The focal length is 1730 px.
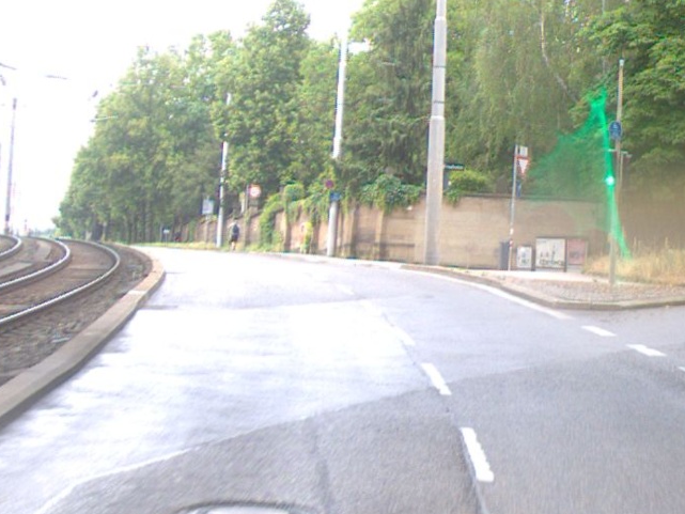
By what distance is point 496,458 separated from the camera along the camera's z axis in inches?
492

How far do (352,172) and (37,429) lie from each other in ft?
189

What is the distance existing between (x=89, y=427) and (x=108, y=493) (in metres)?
2.82

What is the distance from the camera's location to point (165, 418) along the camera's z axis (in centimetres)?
1399

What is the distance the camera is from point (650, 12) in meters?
61.0

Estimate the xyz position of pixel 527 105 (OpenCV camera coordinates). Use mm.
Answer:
(7048, -5523, 65414)

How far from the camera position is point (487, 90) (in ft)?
218

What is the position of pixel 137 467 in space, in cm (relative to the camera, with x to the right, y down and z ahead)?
(-134, 133, 1170)

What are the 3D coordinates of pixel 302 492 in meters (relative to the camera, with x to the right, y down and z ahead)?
(-0.23, 1.35, 10.51)

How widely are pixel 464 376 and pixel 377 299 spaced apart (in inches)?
478

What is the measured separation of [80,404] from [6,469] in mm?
3581

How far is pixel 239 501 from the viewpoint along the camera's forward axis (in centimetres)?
1044

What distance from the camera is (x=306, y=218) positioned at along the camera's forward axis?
263ft

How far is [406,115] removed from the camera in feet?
229

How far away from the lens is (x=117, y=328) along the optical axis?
21663 millimetres

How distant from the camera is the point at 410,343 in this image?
22.2m
